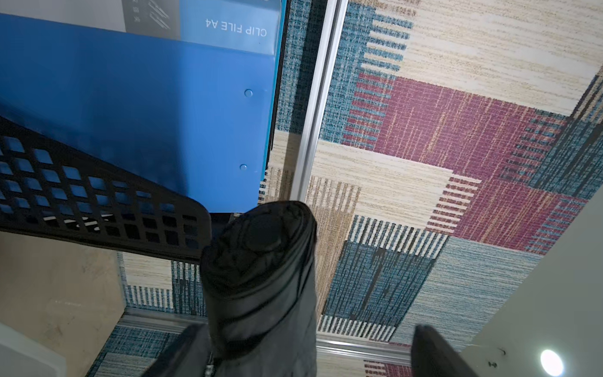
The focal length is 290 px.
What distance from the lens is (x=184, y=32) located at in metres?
0.230

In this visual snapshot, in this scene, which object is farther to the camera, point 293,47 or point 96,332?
point 96,332

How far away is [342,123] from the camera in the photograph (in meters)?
0.497

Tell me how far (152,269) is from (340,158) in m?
0.510

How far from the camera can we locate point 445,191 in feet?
1.828

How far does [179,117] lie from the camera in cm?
27.2

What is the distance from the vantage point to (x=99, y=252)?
60.5 cm

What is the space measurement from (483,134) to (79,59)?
0.558m

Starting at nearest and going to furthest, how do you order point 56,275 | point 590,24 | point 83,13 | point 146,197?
1. point 83,13
2. point 146,197
3. point 590,24
4. point 56,275

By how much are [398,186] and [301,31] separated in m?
0.317

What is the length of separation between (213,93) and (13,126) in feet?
0.502

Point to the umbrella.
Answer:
[258, 283]

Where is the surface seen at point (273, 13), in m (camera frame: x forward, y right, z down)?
(0.236, -0.023, -0.137)

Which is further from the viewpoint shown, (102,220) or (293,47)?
(293,47)

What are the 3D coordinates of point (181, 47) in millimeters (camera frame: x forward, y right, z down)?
(236, -97, -108)

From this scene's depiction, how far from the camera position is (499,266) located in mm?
654

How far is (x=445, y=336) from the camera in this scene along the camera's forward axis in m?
0.803

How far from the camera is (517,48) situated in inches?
16.24
